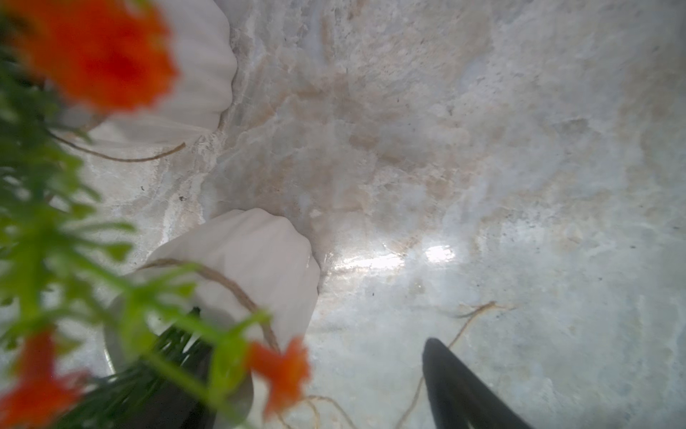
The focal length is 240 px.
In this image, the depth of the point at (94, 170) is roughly 201 mm.
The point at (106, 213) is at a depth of 210 mm.
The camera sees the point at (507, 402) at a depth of 184 mm.
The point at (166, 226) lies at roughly 202 mm from the camera.
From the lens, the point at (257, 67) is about 158 mm away.
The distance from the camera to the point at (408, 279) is 175 mm.
